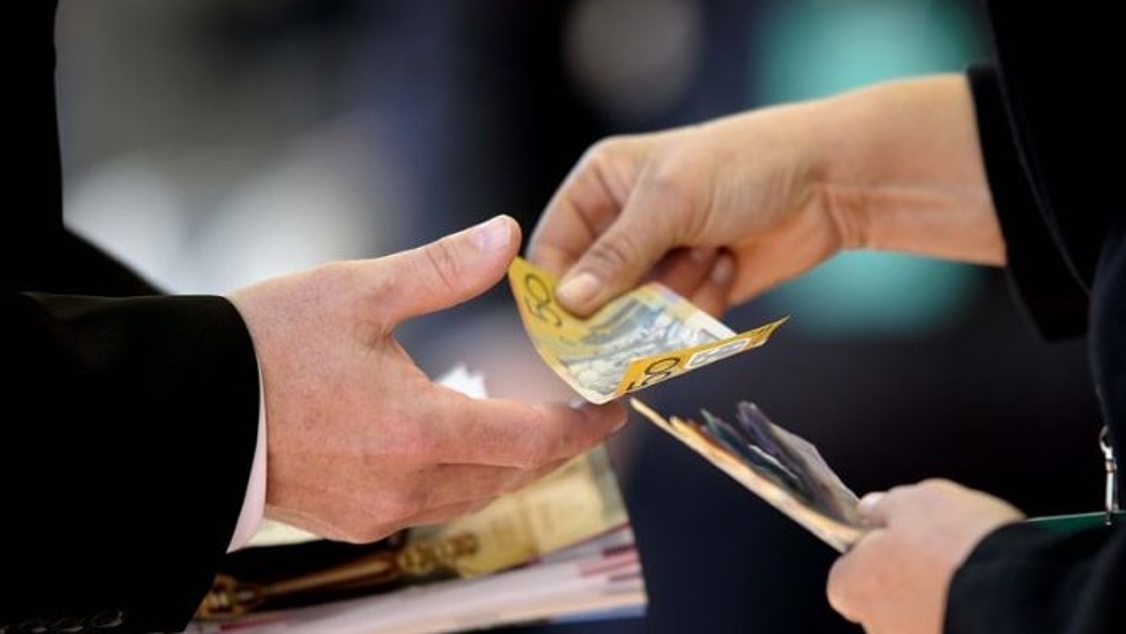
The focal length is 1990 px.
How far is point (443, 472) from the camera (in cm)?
69.4
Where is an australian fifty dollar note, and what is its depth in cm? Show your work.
Pixel: (624, 335)
Opposite edges: (521, 319), (760, 345)
Span in pixels = sqrt((760 - 521)^2 + (345 - 319)^2) = 240 px
True span: about 9.3 cm
Depth = focal length * true span / span in pixels = 1990 * 9.3 / 240 = 77.1 cm
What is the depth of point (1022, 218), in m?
0.836
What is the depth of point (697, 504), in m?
1.168
